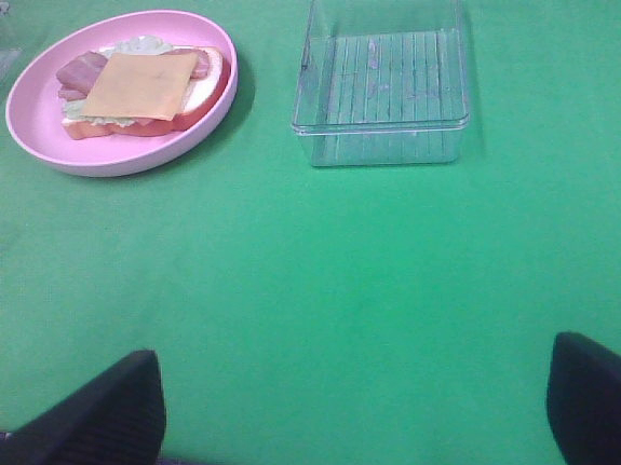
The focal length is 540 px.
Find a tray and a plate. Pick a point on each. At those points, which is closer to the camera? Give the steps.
Tray: at (380, 131), depth ≈ 40.2 cm
Plate: at (27, 119), depth ≈ 48.6 cm
Depths: 40.2 < 48.6
Closer: tray
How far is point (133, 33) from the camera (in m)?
0.55
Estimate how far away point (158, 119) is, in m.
0.46
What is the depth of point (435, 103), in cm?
46.7
